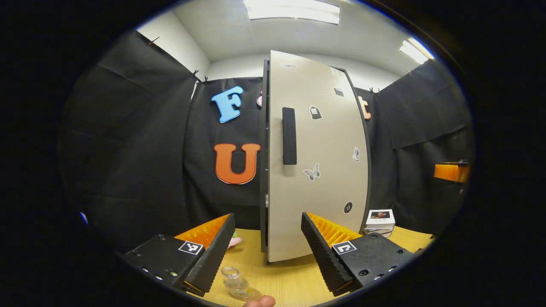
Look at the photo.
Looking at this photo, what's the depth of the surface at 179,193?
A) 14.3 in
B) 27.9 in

B

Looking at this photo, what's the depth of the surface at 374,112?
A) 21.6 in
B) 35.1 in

B

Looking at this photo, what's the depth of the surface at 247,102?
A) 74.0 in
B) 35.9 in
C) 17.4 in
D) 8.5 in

B

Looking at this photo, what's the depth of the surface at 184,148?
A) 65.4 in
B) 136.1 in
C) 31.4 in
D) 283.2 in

C

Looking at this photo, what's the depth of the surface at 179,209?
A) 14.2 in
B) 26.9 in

B

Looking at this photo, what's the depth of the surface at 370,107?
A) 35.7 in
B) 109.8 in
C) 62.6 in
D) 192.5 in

A

